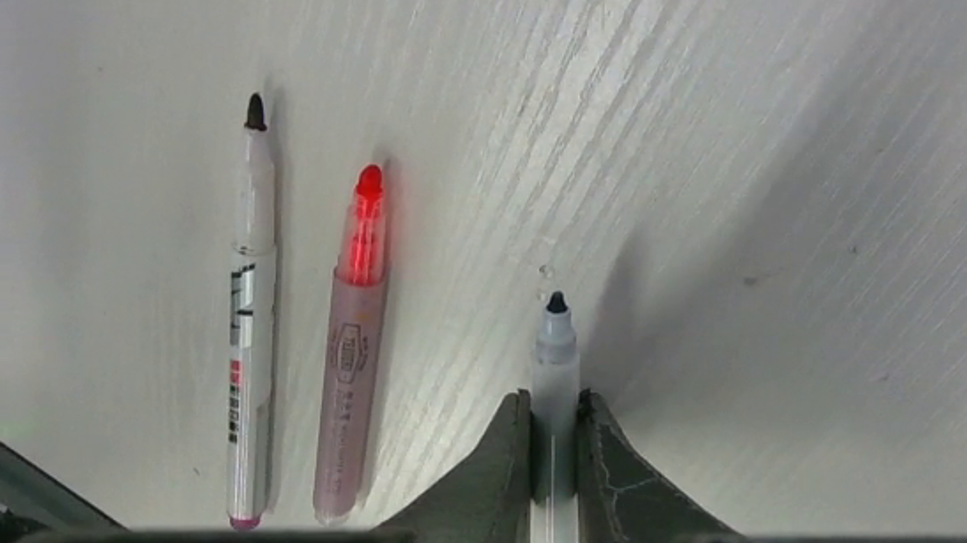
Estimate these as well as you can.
The distance from the fingertips to the blue-ended pen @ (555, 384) is 2.6 cm.
